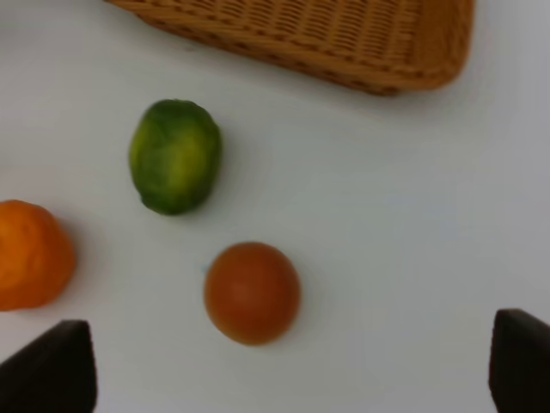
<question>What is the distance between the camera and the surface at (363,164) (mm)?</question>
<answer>420 millimeters</answer>
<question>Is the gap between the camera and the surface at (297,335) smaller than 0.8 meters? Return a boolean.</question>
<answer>true</answer>
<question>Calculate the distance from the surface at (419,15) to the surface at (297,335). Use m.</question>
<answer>0.293 meters</answer>
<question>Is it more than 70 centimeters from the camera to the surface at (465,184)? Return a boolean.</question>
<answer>false</answer>
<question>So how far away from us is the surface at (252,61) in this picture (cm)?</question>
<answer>45.0 centimeters</answer>
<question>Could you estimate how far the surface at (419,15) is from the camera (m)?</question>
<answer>0.455 meters</answer>
